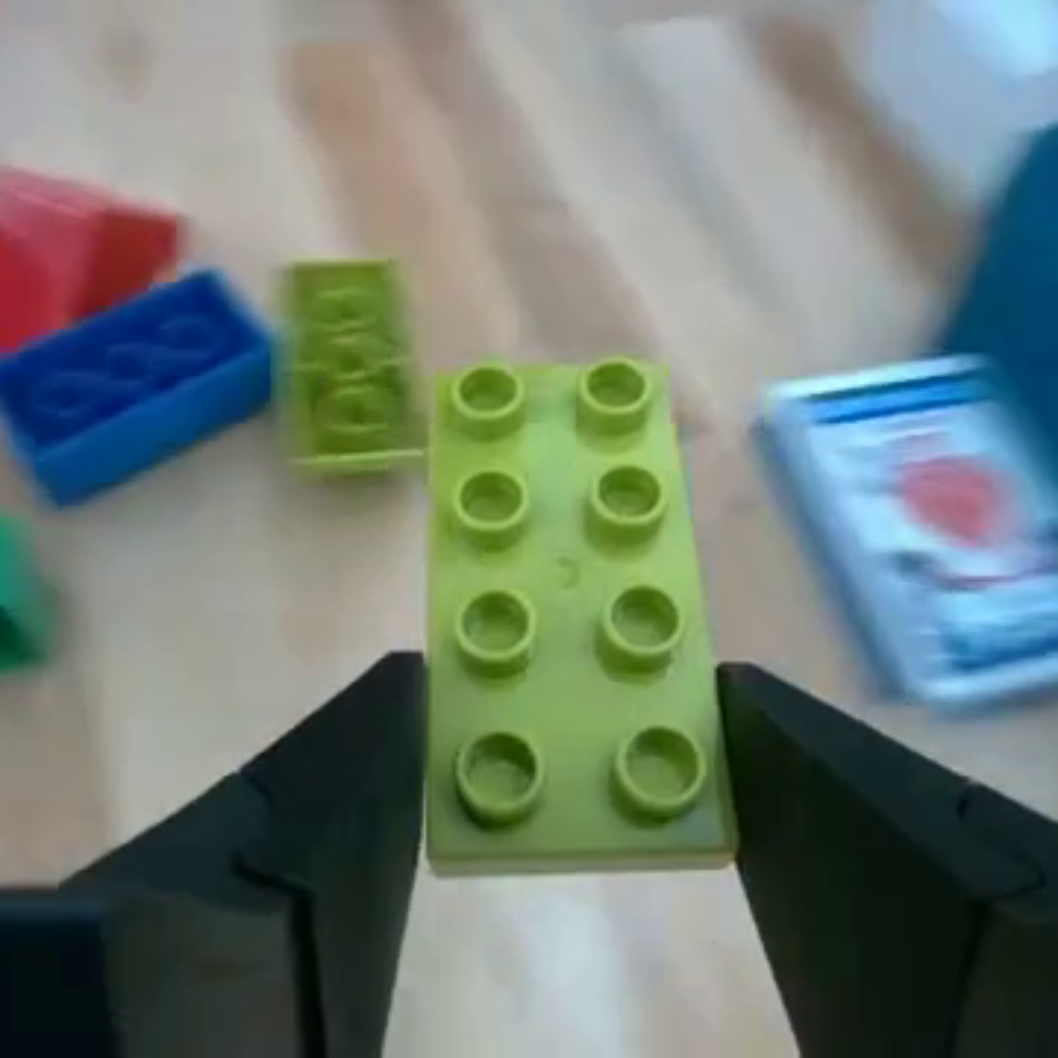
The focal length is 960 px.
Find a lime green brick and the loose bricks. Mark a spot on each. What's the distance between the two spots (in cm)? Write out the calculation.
Lime green brick: pixel (568, 612), depth ≈ 11.1 cm
Loose bricks: pixel (101, 371), depth ≈ 23.0 cm
Offset in the image plane ≈ 11.2 cm
Depth offset = 23.0 - 11.1 = 11.9 cm
Distance = √(offset in the image plane² + depth offset²) = √(11.2² + 11.9²) = 16.3 cm
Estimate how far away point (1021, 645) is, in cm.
22.1
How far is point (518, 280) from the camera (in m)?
0.286
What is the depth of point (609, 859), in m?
0.097
